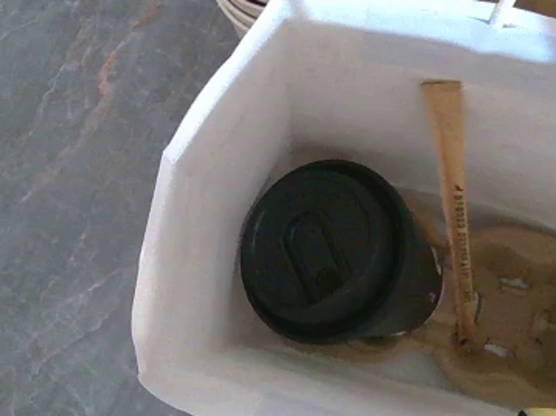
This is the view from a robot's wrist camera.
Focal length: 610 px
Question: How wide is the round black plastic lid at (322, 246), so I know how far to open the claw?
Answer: Around 2.9in across.

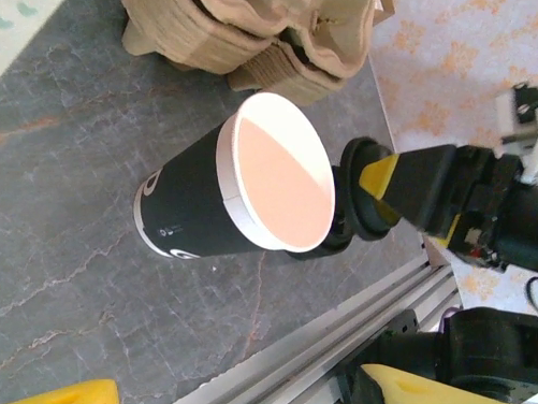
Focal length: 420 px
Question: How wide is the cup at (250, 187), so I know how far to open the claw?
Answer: Around 2.9in across.

